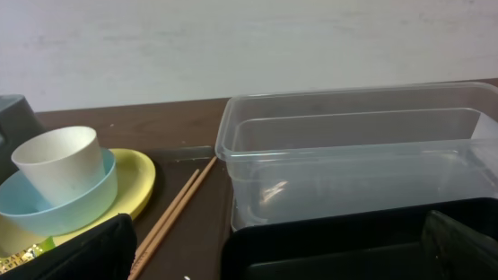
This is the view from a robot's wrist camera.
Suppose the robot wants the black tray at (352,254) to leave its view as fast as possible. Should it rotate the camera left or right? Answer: left
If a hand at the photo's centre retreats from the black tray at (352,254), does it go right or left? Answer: left
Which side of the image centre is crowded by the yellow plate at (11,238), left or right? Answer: left
